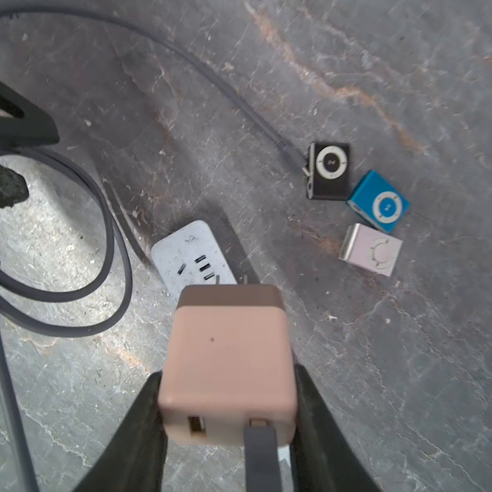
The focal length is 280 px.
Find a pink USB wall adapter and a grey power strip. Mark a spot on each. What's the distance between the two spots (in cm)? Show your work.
Pink USB wall adapter: at (226, 337), depth ≈ 8.8 cm
Grey power strip: at (194, 260), depth ≈ 18.9 cm
Offset across the image ≈ 2.5 cm
Depth offset = 18.9 - 8.8 = 10.1 cm
Straight-line distance = √(offset across the image² + depth offset²) = √(2.5² + 10.1²) = 10.4 cm
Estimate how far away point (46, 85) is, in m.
0.203
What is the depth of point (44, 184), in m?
0.207
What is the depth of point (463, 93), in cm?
22.0
